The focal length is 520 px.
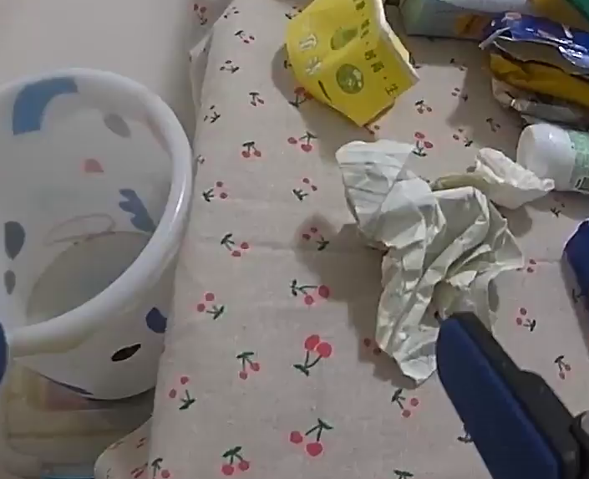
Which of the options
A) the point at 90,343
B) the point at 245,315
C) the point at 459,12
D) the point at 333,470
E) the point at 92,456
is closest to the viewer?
the point at 333,470

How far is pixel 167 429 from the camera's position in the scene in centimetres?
18.8

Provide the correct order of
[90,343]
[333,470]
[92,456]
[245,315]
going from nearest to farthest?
[333,470] → [245,315] → [90,343] → [92,456]

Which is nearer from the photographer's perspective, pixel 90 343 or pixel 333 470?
pixel 333 470

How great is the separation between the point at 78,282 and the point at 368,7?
326mm

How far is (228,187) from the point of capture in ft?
0.82

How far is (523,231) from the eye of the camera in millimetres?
258

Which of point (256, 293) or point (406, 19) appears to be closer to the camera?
point (256, 293)

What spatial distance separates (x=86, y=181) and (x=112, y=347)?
15.9 centimetres

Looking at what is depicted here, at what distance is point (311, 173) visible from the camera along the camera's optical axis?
26.3 cm

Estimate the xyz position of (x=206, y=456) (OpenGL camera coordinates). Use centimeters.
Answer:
(-3.1, -8.4, -18.3)

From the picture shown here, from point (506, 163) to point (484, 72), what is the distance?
10.6 centimetres

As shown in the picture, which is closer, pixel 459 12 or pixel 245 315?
pixel 245 315

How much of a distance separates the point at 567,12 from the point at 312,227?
0.23 metres

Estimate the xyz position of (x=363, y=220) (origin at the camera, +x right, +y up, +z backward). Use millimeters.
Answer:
(28, 8, -209)

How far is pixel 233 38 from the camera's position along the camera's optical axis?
311 millimetres

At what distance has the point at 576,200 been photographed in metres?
0.28

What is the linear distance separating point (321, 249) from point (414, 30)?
19.2cm

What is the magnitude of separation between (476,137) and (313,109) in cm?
10.1

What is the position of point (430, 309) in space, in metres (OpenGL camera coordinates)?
(0.060, -0.031, -0.219)

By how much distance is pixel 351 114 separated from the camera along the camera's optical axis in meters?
0.27

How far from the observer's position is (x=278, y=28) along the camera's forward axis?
0.33m

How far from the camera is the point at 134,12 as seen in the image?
0.83 metres
